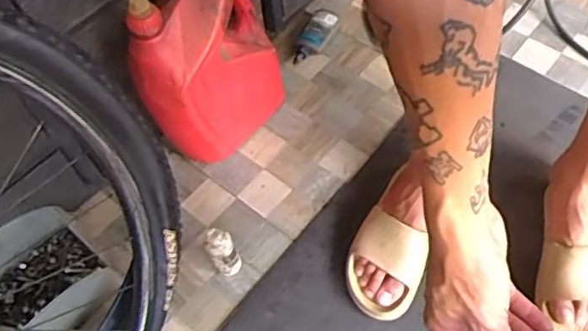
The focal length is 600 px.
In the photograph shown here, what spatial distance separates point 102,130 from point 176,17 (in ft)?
0.702

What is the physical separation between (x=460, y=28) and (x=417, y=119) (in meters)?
0.064

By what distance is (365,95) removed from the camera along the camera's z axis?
1.127 metres

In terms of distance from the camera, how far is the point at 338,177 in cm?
102.0

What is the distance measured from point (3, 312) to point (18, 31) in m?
0.457

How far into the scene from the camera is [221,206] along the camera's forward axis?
100.3 centimetres

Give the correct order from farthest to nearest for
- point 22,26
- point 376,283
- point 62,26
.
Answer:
point 376,283
point 62,26
point 22,26

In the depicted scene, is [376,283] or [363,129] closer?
[376,283]

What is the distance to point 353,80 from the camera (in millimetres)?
1155

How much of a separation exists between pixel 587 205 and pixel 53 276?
2.583 feet

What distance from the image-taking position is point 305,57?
45.72 inches

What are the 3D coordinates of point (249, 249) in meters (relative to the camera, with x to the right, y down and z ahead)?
(-0.071, 0.134, 0.959)

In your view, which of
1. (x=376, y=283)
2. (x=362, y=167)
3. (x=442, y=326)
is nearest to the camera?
(x=442, y=326)

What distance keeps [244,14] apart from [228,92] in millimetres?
141

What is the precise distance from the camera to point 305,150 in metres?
1.051

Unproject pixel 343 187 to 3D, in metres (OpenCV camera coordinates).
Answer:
(0.083, 0.038, 1.006)

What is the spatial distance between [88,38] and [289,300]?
46.7 cm

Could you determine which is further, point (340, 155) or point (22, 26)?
point (340, 155)

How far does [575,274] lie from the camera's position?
0.834 m

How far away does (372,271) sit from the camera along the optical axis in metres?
0.879

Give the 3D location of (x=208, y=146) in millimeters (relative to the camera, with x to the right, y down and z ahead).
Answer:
(-139, -31, 988)

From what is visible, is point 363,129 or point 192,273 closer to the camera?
point 192,273

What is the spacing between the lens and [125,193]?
753 mm
